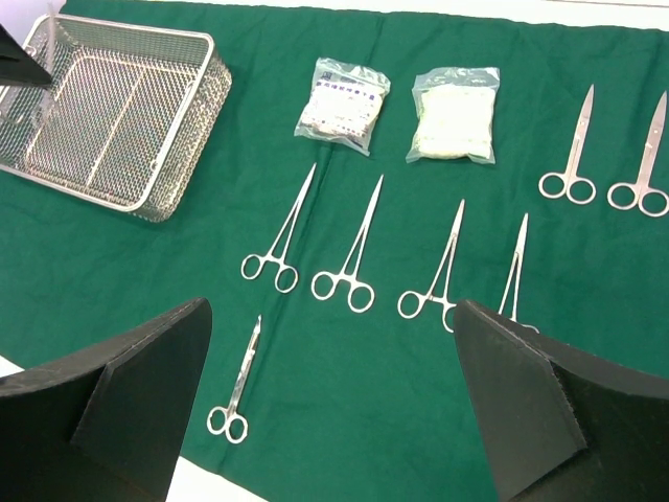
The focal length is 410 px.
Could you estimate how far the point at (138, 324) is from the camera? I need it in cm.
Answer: About 51.3 cm
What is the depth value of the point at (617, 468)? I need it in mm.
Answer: About 62 mm
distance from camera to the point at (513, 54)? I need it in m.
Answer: About 0.467 m
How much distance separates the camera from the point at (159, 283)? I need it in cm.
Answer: About 52.0 cm
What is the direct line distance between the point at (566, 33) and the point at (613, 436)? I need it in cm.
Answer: About 52.6 cm
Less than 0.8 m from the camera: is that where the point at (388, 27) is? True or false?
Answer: True
